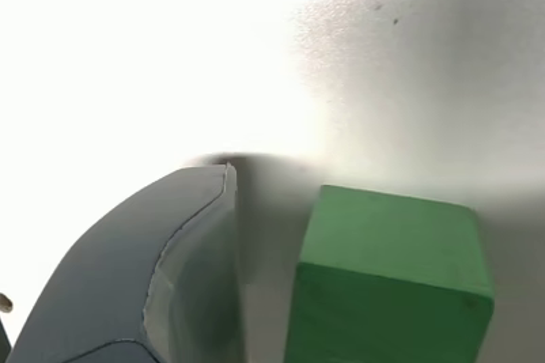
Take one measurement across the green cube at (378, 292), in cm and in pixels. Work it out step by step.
Actual size ~ 3.9 cm
Opposite edges: (296, 279), (493, 312)
Size in pixels = sqrt((493 - 296)**2 + (312 - 279)**2) = 200 px
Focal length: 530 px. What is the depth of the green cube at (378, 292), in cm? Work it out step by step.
Depth = focal length * actual size / size in pixels = 530 * 3.9 / 200 = 10.3 cm
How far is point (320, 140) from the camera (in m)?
0.138
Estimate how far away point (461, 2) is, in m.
0.115
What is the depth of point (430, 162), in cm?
13.3
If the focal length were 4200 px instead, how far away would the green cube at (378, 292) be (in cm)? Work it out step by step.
Depth = focal length * actual size / size in pixels = 4200 * 3.9 / 200 = 81.9 cm
